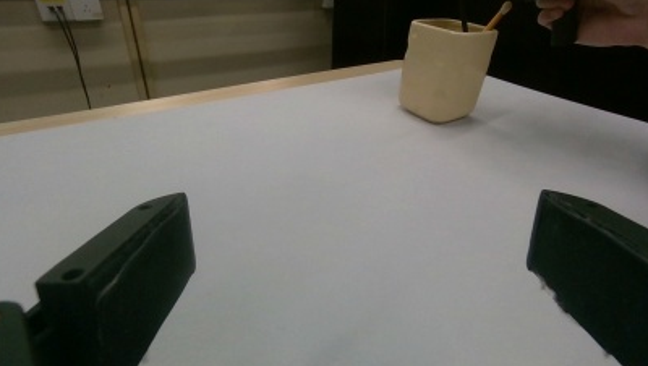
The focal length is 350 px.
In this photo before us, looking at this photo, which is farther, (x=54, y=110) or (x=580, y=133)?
(x=54, y=110)

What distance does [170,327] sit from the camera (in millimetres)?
188

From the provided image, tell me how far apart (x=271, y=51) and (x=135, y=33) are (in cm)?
59.9

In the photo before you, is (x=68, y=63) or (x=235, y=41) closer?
(x=68, y=63)

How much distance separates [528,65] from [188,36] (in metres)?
1.25

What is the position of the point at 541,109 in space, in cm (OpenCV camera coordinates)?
(32.2, -10.9, 51.4)

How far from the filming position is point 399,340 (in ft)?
0.63

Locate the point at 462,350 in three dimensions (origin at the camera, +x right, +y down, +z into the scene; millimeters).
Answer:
(75, 91, 189)

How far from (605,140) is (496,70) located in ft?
2.55

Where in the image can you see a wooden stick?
(498,15)

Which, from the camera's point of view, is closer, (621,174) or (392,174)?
(392,174)

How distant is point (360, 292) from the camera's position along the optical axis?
0.22m

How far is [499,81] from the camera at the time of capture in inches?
24.22

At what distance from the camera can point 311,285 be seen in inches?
8.60

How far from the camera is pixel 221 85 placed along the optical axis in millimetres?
1618

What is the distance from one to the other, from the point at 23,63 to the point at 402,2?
4.417 ft

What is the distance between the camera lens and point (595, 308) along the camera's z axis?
7.3 cm

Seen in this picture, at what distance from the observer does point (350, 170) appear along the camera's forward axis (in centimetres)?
33.6
